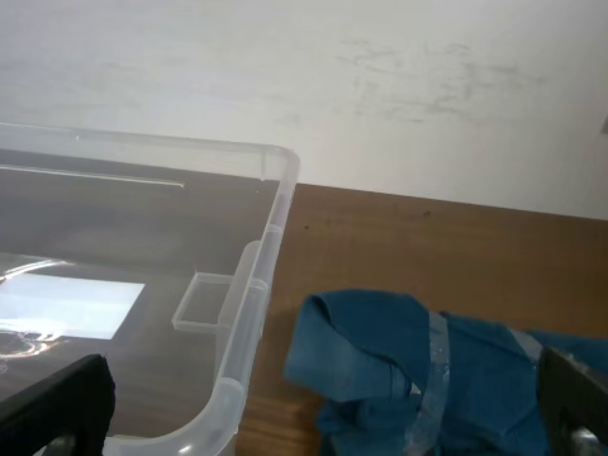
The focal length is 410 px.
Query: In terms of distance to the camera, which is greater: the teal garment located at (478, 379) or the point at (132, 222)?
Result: the point at (132, 222)
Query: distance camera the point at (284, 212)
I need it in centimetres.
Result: 26.4 centimetres
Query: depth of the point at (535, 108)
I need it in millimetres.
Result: 552 millimetres
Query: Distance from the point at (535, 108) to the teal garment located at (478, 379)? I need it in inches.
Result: 18.1 inches
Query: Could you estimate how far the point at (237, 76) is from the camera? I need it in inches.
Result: 22.6 inches
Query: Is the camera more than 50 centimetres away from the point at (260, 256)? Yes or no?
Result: no
